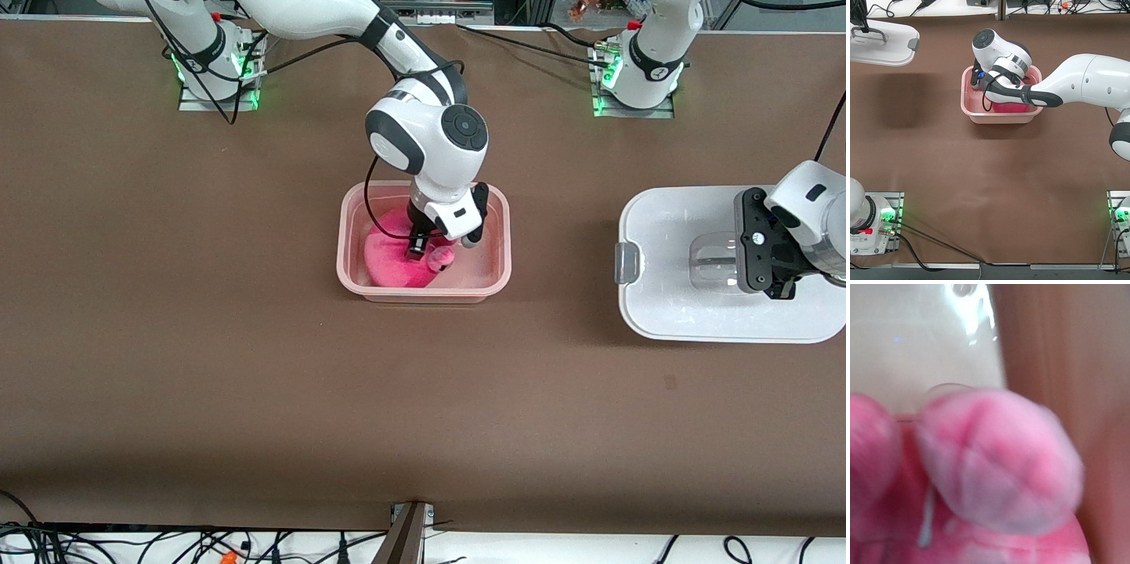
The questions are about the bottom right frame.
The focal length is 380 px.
The range from the camera to the toy @ [928, 550] is 0.15 metres.
From the lens, the surface at [1020, 460] is about 0.14 metres away.
The distance between the camera and the surface at [874, 351] comes out to 0.22 metres.
In terms of distance to the camera, between the surface at [887, 399] and the surface at [947, 547] the larger belongs to the surface at [887, 399].
The distance between the camera and the surface at [928, 373] comes out to 0.23 metres.
The distance between the camera and the surface at [1042, 437] comes out to 0.14 metres.
In camera coordinates, the surface at [941, 383] has a depth of 0.23 metres.
